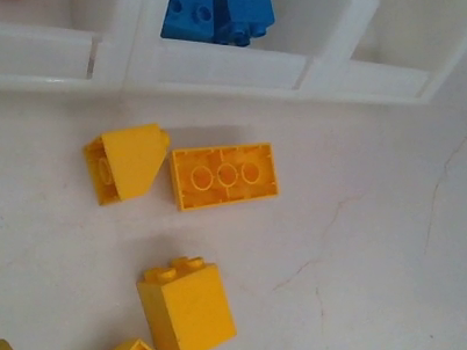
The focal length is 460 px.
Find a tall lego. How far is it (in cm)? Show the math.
Position in the image: (184, 297)
Edge pixels: (148, 320), (226, 296)
Apparent size = √((226 − 148)² + (320 − 296)²) = 82 px
Real size ≈ 4.1 cm
Depth = focal length × real size ÷ apparent size = 460 × 4.1 ÷ 82 = 23.0 cm
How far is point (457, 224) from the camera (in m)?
0.405
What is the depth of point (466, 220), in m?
0.414
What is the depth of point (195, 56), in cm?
22.0
